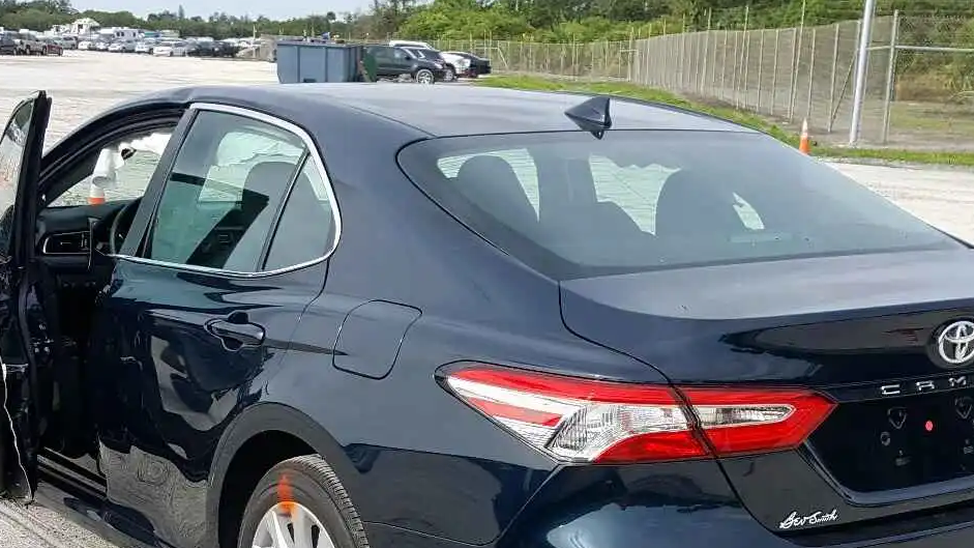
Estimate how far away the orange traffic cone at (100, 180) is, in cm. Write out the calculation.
Edges: (115, 151), (90, 205)
True size ≈ 22.0 cm
Size in pixels = √((115 − 90)² + (205 − 151)²) = 60 px
Focal length ≈ 1570 px
Distance = focal length × true size ÷ size in pixels = 1570 × 22.0 ÷ 60 = 575.7 cm
